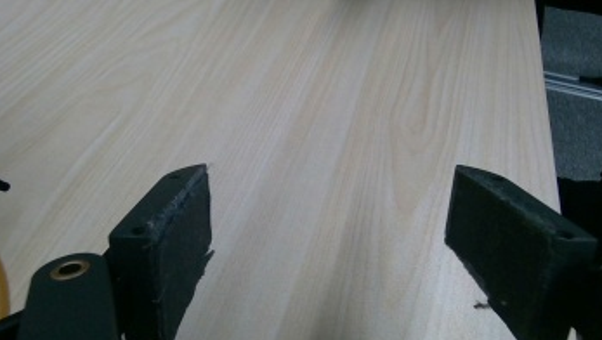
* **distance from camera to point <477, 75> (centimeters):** 23.3
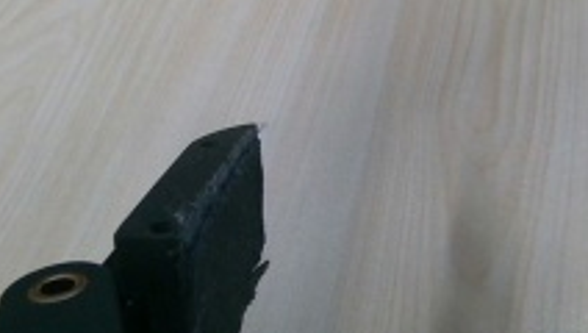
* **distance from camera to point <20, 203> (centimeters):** 20.2
